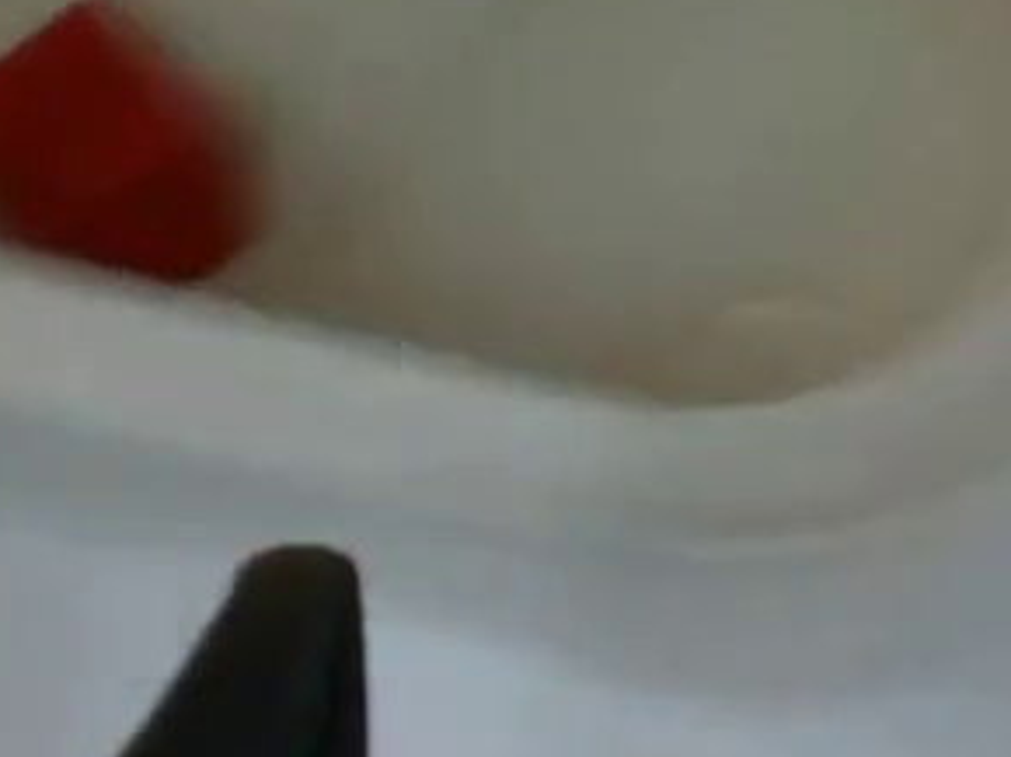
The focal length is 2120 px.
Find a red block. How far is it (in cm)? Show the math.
Position in the image: (95, 151)
Edges: (22, 45), (184, 281)
Span in the image = √((184 − 22)² + (281 − 45)²) = 286 px
Real span ≈ 6.4 cm
Distance = focal length × real span ÷ span in the image = 2120 × 6.4 ÷ 286 = 47.4 cm
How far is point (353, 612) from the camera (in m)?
0.108
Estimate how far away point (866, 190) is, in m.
0.474
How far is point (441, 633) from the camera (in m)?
0.436
